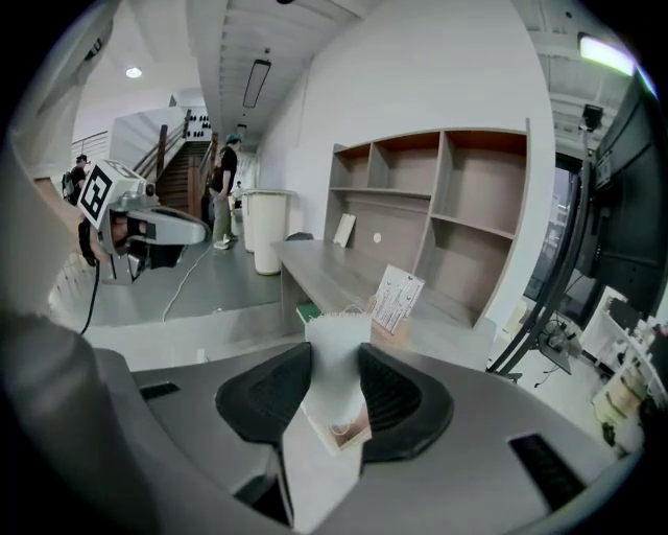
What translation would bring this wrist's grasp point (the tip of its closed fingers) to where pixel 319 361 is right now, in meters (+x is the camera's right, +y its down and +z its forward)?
(-0.006, 0.018, 0.000)

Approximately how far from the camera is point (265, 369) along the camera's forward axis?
0.202ft

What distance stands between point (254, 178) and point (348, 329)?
18.338 feet

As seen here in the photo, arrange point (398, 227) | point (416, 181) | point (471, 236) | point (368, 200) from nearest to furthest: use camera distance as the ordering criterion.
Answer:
1. point (471, 236)
2. point (416, 181)
3. point (398, 227)
4. point (368, 200)

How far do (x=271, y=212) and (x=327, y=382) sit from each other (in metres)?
1.341

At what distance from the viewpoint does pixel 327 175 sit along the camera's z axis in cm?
110.0

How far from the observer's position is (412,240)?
0.630 metres

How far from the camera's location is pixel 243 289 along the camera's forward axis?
1.107m

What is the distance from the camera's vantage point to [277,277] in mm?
1365

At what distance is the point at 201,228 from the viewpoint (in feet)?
0.522

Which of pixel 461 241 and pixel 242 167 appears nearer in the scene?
pixel 461 241

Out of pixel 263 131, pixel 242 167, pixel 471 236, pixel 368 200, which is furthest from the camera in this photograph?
pixel 242 167

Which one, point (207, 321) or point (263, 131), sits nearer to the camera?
point (207, 321)

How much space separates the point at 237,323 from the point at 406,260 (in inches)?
43.02

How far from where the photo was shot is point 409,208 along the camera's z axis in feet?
2.010

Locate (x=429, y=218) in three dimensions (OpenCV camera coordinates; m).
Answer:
(0.291, -0.146, 0.442)

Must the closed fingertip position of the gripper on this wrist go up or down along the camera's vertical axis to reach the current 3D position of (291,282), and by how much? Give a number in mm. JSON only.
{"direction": "down", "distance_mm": 54}

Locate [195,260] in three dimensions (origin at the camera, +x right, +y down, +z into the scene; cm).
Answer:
(-157.5, -5.3, 141.2)

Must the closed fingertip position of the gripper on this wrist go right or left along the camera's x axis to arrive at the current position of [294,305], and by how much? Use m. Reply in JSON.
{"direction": "left", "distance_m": 0.276}

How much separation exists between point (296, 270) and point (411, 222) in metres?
0.513

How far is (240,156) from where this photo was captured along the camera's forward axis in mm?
4201

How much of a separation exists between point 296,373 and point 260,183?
443.5 cm

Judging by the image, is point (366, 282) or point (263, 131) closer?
point (366, 282)

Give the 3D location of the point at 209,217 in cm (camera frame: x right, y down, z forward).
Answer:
(-276.6, -103.3, 279.3)

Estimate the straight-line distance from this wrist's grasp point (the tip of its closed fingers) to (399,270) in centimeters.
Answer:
26.0

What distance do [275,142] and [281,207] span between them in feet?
6.724

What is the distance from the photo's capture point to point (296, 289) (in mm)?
990
